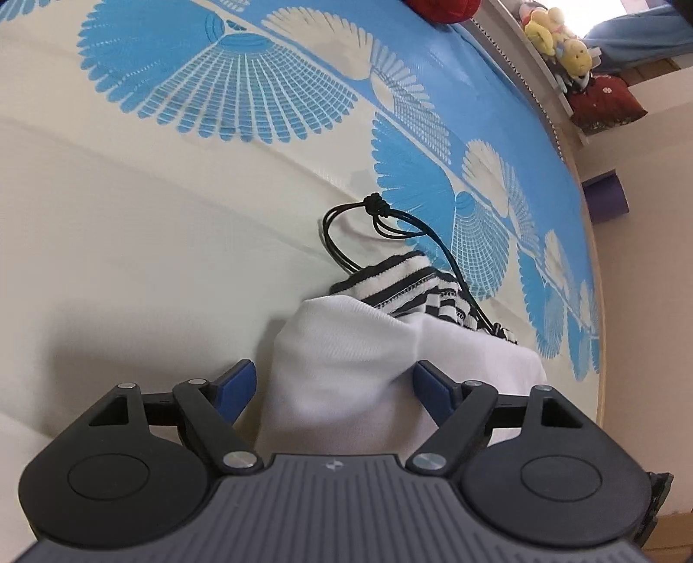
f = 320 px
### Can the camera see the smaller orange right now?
No

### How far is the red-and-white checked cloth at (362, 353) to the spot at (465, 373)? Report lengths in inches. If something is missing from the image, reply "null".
null

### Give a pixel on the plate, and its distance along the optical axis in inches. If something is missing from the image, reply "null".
null

### Find a small white ribbed garment and give the pixel. If something is missing from the image, reply "null".
(346, 346)

